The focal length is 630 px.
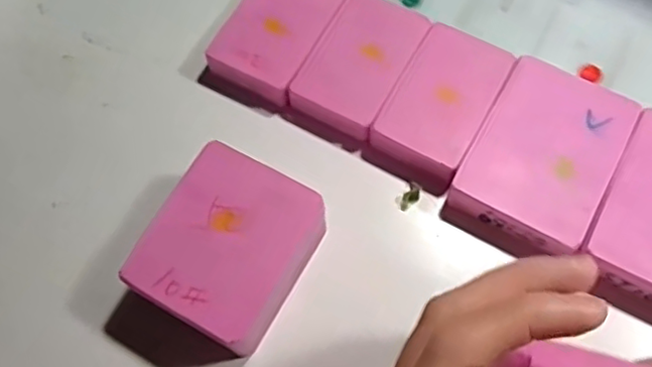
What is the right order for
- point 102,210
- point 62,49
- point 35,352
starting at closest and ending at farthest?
point 35,352 < point 102,210 < point 62,49

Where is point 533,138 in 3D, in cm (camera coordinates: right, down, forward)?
(9.1, -2.0, 27.7)

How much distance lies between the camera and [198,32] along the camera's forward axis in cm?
32.9

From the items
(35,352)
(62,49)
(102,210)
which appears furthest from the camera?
(62,49)

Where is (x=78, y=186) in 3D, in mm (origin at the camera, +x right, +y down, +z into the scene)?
(-117, 1, 301)

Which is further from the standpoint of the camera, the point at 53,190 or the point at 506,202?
the point at 53,190

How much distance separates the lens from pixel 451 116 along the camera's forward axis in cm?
28.6

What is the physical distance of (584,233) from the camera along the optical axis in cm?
25.9

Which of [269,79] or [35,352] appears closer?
[35,352]

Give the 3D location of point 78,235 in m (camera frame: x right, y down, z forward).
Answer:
(-0.112, 0.024, 0.290)

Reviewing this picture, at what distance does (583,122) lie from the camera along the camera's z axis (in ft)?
0.912

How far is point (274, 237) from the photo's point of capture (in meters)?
0.250

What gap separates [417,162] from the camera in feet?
0.934

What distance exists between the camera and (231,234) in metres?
0.251

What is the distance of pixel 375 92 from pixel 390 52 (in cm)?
2.3

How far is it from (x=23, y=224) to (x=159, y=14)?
12.5 cm

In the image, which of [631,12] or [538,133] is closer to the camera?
[538,133]

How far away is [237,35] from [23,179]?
12.1 cm

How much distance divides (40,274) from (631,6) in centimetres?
31.0

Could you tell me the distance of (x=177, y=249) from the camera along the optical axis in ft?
0.813

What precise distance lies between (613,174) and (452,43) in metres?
0.094

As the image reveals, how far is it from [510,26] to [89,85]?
0.214 metres

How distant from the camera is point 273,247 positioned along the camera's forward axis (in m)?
0.247
